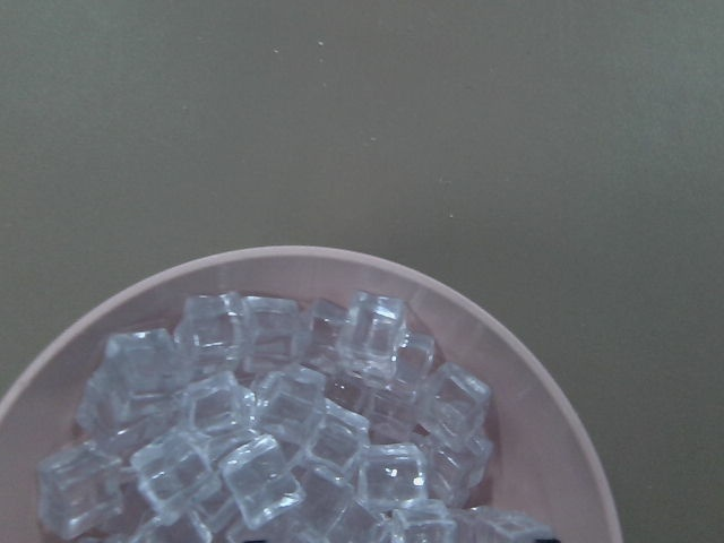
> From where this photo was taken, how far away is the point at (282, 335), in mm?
194 millimetres or so.
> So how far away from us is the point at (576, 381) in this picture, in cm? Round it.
Looks like 26 centimetres.
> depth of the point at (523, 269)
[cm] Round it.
Approximately 27 centimetres.
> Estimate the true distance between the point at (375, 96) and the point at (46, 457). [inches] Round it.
About 9 inches apart.
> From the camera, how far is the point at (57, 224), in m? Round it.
Depth: 0.27 metres.
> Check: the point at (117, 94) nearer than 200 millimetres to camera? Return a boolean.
false
